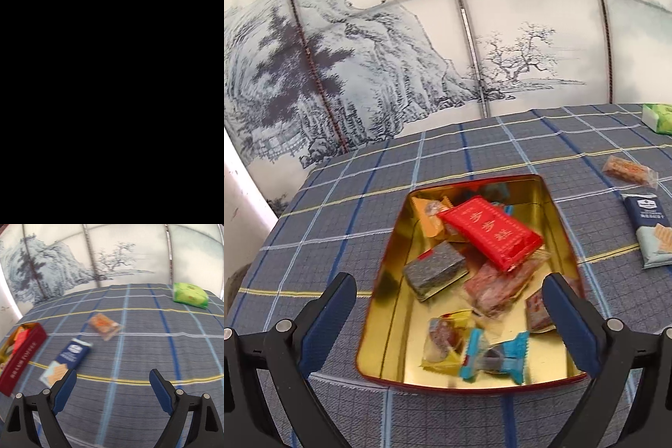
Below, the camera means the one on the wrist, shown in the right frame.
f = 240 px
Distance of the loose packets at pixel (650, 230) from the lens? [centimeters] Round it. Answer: 21 centimeters
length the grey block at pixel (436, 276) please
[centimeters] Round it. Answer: 6 centimeters
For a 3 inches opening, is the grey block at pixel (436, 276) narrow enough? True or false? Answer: True
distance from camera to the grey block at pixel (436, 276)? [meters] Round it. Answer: 0.23 meters
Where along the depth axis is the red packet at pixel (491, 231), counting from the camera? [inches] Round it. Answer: 9 inches
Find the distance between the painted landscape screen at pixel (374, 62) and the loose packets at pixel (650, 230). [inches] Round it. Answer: 31 inches
